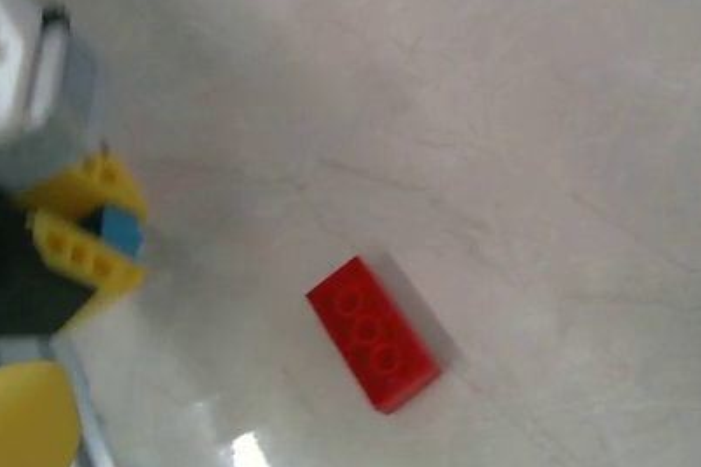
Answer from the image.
Question: Taking error as where the robot ended minus where it should be, in image x increasing rightward: if it should be at the small light blue lego @ (115, 225) but ended at the red lego @ (389, 361), is the error positive or negative?
Answer: Positive

Question: When the red lego @ (389, 361) and the small light blue lego @ (115, 225) are slid together sideways, which edge of the small light blue lego @ (115, 225) makes contact, right or left?
Answer: Right

